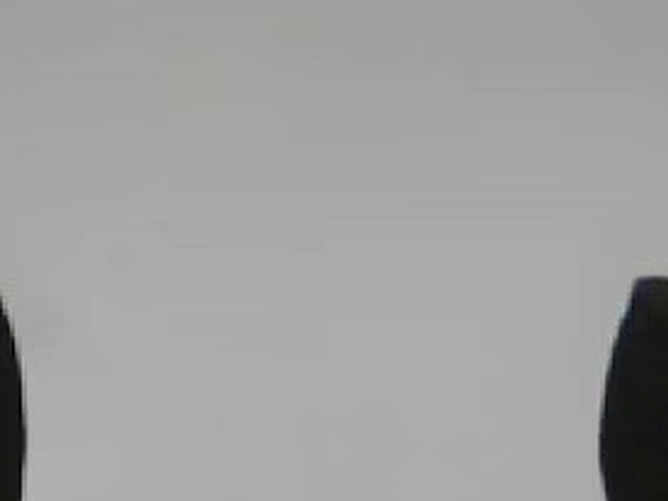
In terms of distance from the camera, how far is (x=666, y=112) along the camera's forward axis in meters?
0.404

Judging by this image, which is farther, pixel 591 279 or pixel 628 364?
pixel 591 279

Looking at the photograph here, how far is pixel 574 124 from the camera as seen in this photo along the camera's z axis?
1.318 ft

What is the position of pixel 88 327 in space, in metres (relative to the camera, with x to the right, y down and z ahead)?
(-0.075, 0.023, 0.366)

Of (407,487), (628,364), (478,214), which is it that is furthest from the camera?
(478,214)

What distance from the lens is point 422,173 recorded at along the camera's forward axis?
0.393 m

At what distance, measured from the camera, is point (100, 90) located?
1.349 feet

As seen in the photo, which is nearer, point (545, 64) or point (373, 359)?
point (373, 359)

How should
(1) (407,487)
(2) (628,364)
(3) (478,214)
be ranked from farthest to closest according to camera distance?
(3) (478,214), (1) (407,487), (2) (628,364)

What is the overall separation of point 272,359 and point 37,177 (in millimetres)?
103

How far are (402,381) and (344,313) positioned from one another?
0.092 feet

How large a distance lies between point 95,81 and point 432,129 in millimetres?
119

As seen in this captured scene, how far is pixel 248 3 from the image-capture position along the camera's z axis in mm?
431

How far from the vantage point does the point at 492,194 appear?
15.29 inches

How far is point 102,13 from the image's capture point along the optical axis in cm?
43.0

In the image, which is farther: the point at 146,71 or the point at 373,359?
the point at 146,71

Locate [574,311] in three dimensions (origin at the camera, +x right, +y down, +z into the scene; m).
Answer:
(0.074, 0.018, 0.367)

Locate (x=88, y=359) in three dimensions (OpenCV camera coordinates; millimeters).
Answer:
(-74, 32, 360)

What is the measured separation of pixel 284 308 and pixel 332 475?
54mm

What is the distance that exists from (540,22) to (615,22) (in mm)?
27

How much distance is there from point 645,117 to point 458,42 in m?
0.070

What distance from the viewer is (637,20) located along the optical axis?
425 mm

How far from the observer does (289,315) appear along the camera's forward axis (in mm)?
367
